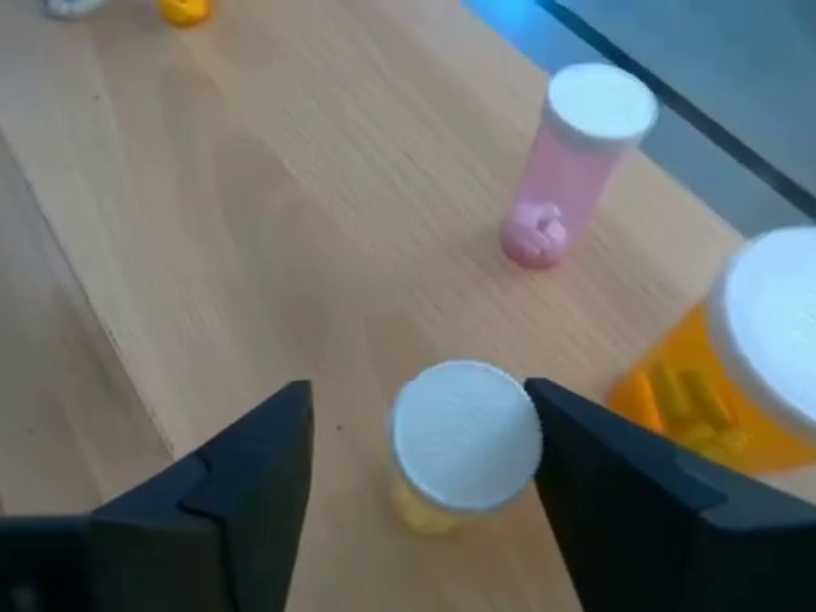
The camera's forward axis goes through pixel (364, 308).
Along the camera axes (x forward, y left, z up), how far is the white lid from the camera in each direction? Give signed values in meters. (0.098, -0.071, -0.011)
